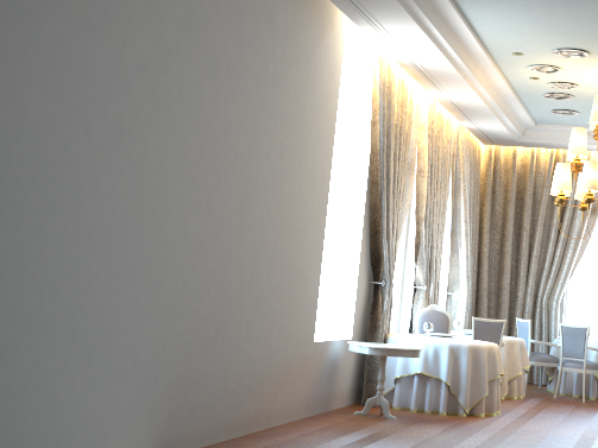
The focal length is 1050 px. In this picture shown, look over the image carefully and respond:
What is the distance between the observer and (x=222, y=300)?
8.79 meters

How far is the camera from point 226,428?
358 inches

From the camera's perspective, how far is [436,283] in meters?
15.2

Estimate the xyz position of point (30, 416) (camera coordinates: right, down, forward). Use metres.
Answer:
(-1.53, 1.10, 6.35)

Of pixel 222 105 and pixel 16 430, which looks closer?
pixel 16 430

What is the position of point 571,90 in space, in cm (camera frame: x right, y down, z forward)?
(375, -183, 1420)

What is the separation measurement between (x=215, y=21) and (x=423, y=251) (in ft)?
23.9

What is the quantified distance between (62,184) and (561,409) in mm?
9368

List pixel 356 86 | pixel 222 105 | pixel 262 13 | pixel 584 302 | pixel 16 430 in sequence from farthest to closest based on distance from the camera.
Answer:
pixel 584 302
pixel 356 86
pixel 262 13
pixel 222 105
pixel 16 430

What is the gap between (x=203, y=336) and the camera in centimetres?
849

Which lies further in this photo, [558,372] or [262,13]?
[558,372]

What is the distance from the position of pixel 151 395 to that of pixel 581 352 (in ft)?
30.2

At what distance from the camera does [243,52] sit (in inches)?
344

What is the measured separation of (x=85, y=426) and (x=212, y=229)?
2072mm

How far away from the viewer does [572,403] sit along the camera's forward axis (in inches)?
587

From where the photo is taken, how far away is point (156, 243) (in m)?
7.61

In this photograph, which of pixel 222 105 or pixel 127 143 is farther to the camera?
pixel 222 105

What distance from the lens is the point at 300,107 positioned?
33.2 ft

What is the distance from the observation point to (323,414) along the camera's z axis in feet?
37.4

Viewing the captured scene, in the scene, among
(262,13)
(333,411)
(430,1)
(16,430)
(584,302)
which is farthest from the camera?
(584,302)

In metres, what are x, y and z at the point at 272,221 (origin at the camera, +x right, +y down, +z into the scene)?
(-0.23, -0.02, 9.69)

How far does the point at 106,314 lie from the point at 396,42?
5526 millimetres

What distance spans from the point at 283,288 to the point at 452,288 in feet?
25.3
